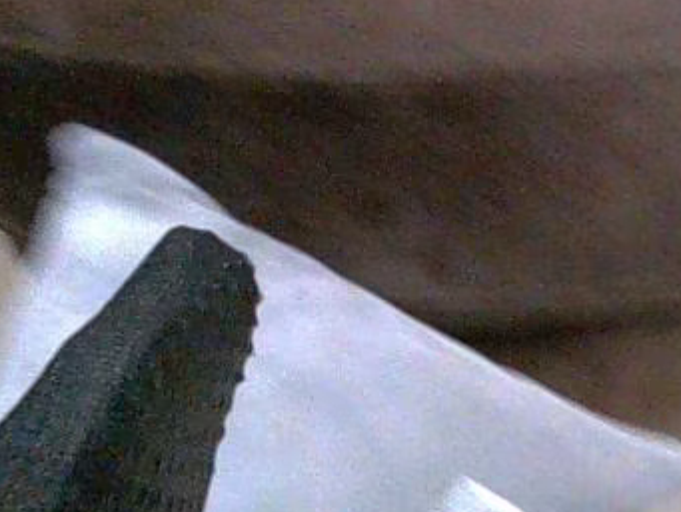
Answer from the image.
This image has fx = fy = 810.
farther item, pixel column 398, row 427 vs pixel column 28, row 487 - Pixel column 398, row 427.
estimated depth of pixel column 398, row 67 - 11.8 in.
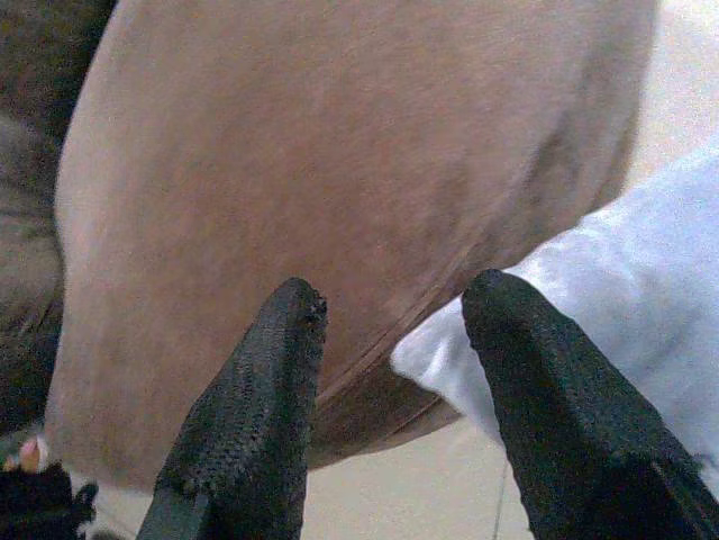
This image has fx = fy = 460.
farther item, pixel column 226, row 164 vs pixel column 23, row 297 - Pixel column 23, row 297.
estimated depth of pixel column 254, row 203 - 9.6 in.
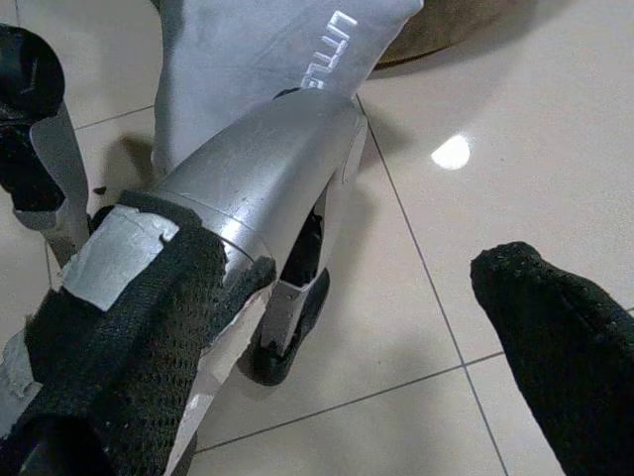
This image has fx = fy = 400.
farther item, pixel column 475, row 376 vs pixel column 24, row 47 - Pixel column 475, row 376.
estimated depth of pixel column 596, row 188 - 25.9 in.
